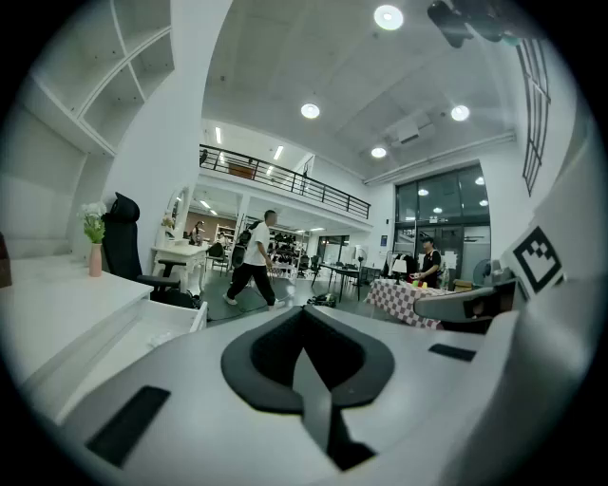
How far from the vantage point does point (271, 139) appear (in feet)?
14.631

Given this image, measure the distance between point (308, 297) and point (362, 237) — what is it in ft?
13.633

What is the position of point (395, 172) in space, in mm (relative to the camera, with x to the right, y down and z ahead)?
(3644, -2583, 4707)

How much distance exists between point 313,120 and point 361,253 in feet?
17.029

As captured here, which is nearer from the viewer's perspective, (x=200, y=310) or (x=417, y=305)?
(x=417, y=305)

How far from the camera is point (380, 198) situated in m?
5.611

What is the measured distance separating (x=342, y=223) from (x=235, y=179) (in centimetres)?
393.8

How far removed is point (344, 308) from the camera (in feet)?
8.257

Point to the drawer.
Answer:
(142, 327)

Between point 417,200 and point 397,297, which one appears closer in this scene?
point 397,297

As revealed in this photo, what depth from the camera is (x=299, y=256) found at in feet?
15.716

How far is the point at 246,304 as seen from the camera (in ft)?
6.821

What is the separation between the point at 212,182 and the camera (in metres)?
3.404

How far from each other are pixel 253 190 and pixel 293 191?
1.339 m

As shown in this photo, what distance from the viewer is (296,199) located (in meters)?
4.349

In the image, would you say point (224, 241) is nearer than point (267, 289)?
No

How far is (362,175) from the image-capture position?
5705 millimetres

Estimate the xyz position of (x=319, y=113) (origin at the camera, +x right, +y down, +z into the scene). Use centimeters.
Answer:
(54.1, -382.1, 353.0)
